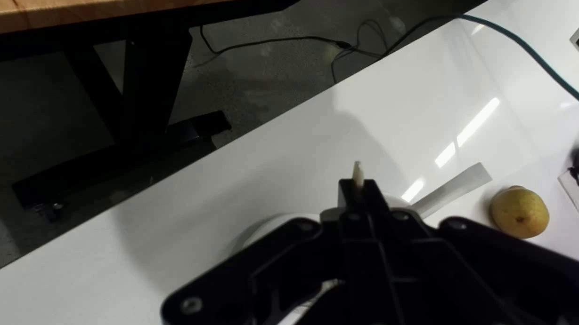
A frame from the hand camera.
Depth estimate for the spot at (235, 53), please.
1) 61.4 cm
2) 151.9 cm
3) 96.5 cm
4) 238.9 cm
2)

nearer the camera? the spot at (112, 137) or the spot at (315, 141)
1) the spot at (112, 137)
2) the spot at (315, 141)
2)

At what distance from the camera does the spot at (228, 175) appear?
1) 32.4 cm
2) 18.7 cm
1)

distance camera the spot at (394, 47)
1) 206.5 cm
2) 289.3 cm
1)

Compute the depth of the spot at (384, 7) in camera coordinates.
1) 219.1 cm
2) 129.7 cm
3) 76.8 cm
1)

